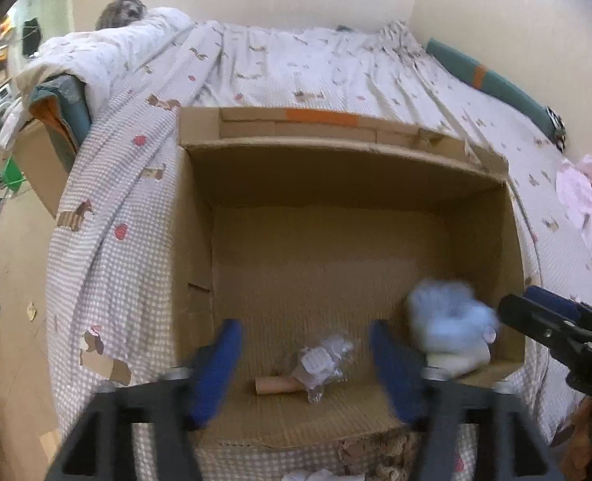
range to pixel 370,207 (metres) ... 0.263
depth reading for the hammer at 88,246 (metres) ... No hammer in this image.
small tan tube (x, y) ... 273,385
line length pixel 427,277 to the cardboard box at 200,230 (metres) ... 0.236
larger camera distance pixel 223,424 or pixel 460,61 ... pixel 460,61
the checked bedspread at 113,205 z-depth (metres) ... 0.290
